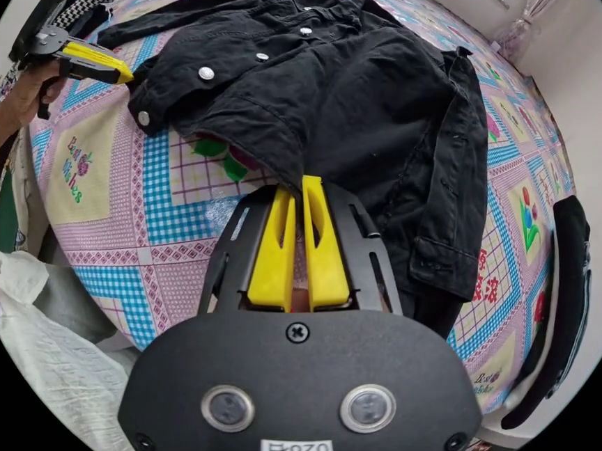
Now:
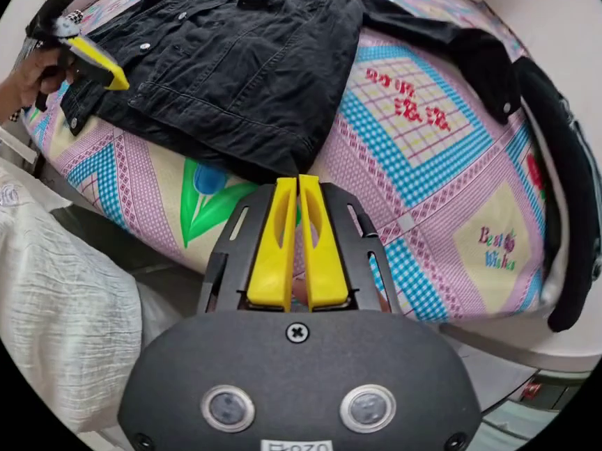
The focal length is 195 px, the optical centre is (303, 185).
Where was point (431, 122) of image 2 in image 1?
[486, 297]
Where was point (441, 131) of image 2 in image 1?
[489, 305]
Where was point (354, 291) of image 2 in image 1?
on the gripper
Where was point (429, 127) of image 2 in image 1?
[483, 303]
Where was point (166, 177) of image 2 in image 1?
hidden
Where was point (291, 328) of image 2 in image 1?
on the gripper
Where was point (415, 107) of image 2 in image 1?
[480, 282]
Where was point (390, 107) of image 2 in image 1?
hidden
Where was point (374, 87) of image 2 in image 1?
hidden
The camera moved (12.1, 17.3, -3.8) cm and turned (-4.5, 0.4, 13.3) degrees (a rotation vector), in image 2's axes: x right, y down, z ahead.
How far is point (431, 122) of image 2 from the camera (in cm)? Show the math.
Same point in image 1: (486, 297)
Lens distortion: too large to triangulate
Depth by eye ≈ 23.2 cm
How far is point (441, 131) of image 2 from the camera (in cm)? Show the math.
Same point in image 1: (489, 305)
Lens distortion: too large to triangulate
Depth by eye ≈ 22.9 cm
